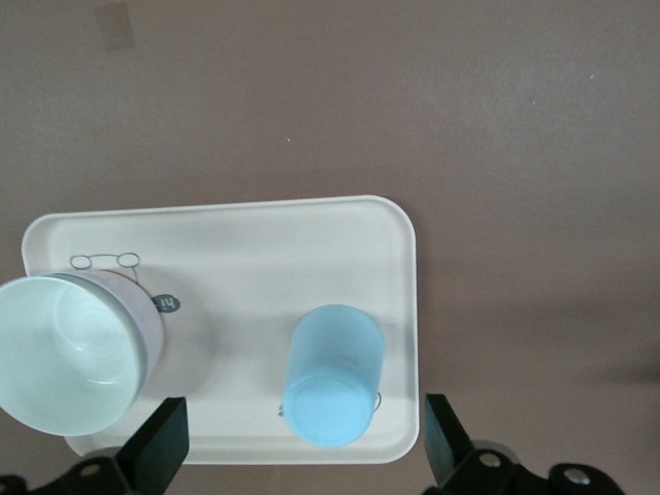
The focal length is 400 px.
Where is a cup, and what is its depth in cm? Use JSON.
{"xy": [332, 377], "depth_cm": 22.7}
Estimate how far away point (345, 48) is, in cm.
27.3
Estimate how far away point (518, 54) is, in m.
0.265
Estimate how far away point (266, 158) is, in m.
0.293
